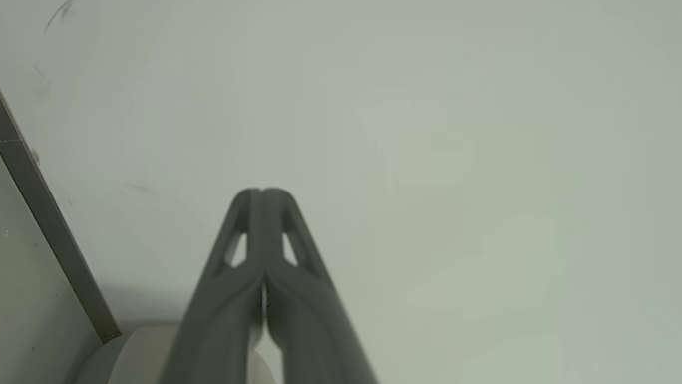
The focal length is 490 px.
what depth is pixel (69,368) at
It's roughly 748 mm from the lens.
what depth is pixel (660,163) at
It's roughly 632 mm from the lens.
what depth is pixel (454,204) at
It's roughly 674 mm from the lens.
what depth is pixel (677,201) at
It's roughly 666 mm from the lens.
what depth is pixel (385,233) at
It's roughly 706 mm from the lens.
what depth is pixel (422,151) at
It's roughly 623 mm from the lens.
